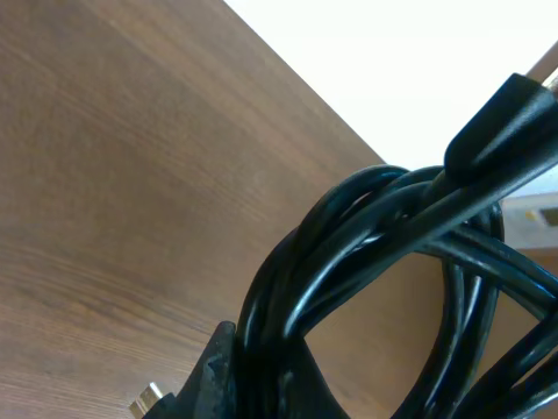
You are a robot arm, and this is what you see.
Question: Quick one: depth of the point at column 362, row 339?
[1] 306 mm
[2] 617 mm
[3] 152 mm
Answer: 2

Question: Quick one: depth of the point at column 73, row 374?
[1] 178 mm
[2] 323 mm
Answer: 2

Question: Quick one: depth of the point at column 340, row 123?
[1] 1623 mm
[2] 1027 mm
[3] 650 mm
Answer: 3

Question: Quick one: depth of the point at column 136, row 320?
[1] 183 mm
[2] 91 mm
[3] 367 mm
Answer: 3

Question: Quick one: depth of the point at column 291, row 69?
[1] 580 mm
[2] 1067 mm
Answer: 1

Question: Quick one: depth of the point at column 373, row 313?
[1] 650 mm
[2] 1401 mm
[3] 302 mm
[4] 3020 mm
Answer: 1

